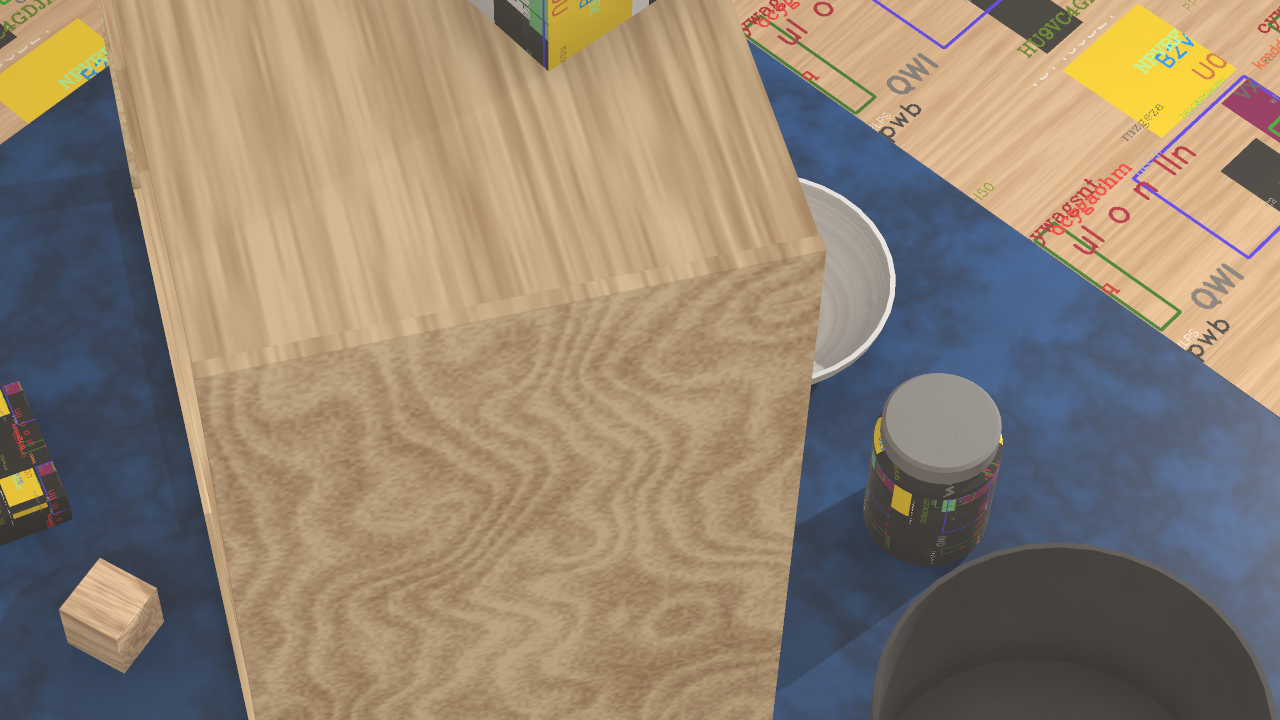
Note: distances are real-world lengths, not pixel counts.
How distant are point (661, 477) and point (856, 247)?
547 mm

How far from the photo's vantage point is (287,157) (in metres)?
1.167

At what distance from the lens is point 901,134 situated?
9.085 feet

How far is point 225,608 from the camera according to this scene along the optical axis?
1642mm

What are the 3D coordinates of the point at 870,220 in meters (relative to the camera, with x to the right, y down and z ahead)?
(0.134, -0.081, 1.759)

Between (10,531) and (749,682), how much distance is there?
0.470 metres

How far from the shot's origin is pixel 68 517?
1.677 meters

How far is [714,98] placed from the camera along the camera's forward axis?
3.898ft

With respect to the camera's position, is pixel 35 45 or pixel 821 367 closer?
pixel 821 367

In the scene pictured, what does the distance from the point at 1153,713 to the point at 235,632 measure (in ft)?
1.623

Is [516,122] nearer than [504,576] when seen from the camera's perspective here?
Yes

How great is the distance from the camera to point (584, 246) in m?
1.145

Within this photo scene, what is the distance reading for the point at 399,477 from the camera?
1.196 metres

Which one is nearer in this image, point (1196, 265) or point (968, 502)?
point (968, 502)

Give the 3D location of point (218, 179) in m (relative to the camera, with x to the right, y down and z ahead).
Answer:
(-0.161, -0.069, 1.160)

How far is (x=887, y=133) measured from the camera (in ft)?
9.087

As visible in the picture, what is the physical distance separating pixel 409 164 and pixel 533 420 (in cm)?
11.2

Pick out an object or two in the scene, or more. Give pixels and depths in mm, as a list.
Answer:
- cube (111, 615): 1604 mm
